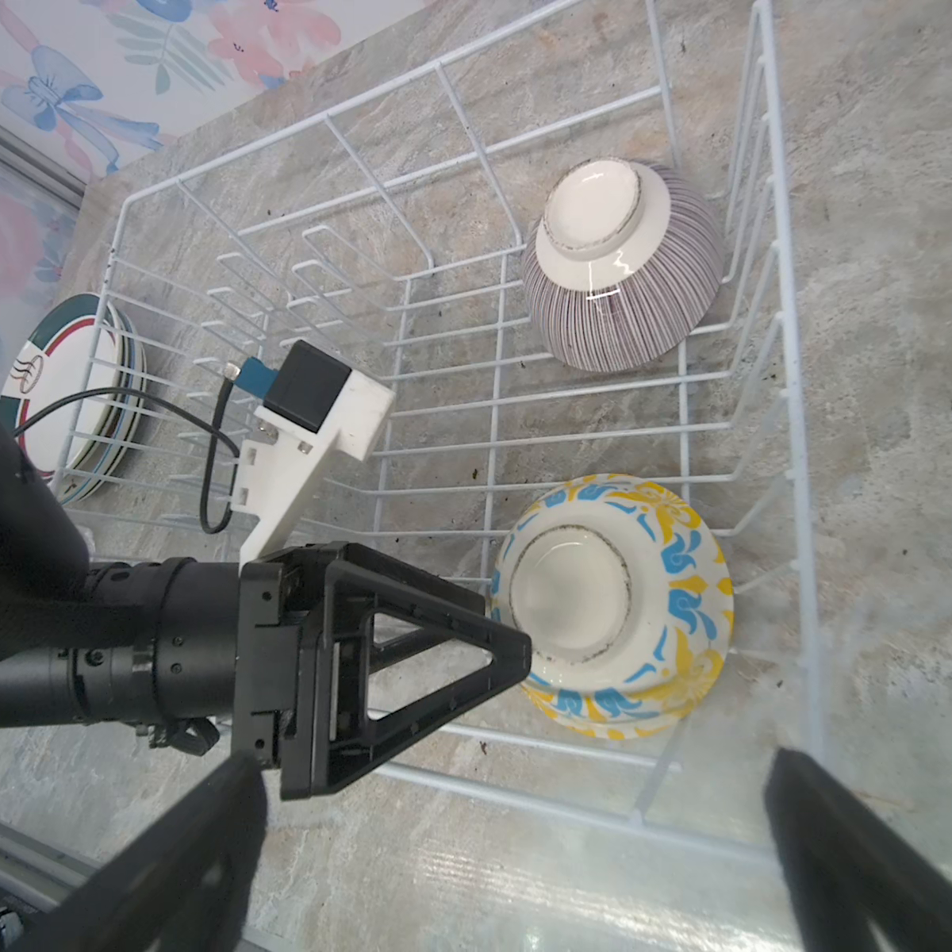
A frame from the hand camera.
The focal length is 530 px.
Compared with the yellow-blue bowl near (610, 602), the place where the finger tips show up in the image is lower.
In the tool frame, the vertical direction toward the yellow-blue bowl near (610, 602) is down.
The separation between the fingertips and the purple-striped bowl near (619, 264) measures 228mm.
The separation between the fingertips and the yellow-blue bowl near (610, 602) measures 121mm.
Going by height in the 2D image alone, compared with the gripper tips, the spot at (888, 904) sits lower.
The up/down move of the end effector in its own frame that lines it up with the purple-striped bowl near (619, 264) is 57mm up.
